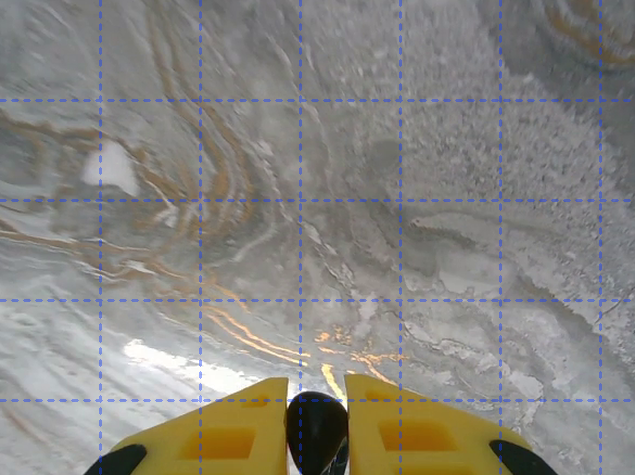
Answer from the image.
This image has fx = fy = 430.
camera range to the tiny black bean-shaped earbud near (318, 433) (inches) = 3.3
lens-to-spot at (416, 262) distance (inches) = 5.7
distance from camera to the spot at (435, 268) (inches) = 5.7
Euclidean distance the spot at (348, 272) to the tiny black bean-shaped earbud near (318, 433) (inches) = 2.7
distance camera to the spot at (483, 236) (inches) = 5.6
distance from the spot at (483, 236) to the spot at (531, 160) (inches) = 1.1
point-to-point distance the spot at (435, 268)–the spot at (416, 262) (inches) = 0.3
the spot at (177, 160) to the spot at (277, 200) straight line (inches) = 1.5
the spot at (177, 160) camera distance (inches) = 5.9
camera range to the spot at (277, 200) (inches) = 5.8
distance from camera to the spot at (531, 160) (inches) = 5.4
